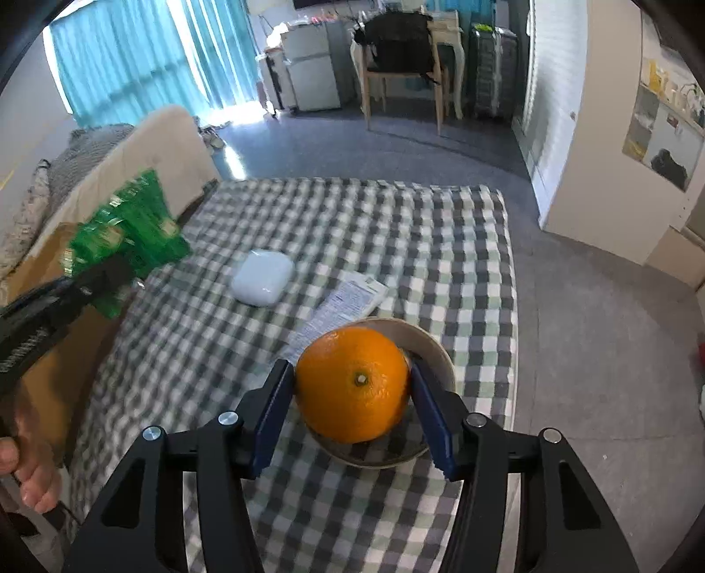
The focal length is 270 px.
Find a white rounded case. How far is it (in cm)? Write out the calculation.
Location: (262, 282)
Opposite edges: (246, 304), (273, 251)
Apparent size = √((273 − 246)² + (304 − 251)²) = 59 px
Real size ≈ 4.8 cm
Depth = focal length × real size ÷ apparent size = 270 × 4.8 ÷ 59 = 22.0 cm
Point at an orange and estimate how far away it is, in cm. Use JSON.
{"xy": [353, 388], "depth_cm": 10.2}
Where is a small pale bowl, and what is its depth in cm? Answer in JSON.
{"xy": [436, 353], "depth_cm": 13.8}
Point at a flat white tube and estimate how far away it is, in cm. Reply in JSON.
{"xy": [347, 300], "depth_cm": 19.2}
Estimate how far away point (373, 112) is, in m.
1.677
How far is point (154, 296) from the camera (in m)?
0.234
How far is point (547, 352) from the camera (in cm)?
61.8
